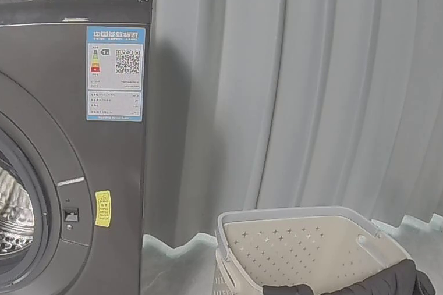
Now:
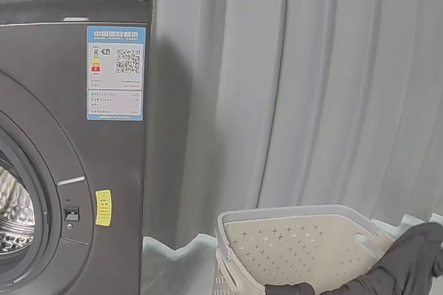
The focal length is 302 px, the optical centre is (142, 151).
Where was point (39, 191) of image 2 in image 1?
[39, 192]
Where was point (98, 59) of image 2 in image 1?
[98, 59]
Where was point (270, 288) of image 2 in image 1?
[268, 289]
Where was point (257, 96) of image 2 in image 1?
[257, 96]
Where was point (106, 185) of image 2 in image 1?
[106, 186]
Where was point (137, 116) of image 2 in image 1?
[137, 116]
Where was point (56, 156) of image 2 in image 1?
[55, 157]
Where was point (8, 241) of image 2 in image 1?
[7, 242]
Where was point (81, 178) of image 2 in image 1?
[81, 179]
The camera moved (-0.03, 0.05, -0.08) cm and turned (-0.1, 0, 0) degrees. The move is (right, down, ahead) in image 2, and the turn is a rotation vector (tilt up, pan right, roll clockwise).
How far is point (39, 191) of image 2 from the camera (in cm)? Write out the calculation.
Match in image 1: (39, 192)
Lens distortion: small
With the camera's turn undone = (39, 192) rotated by (0.1, 0, 0) degrees = (39, 191)
Shift in x = 39 − 39 = 0 px, too small to triangulate
Estimated depth ≈ 40.5 cm
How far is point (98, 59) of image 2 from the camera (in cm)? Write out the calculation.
Match in image 1: (98, 59)
Lens distortion: small
With the camera's turn undone = (98, 59) rotated by (0.1, 0, 0) degrees = (98, 58)
Shift in y = 58 − 59 = -1 px, too small to triangulate
Estimated depth ≈ 34.4 cm
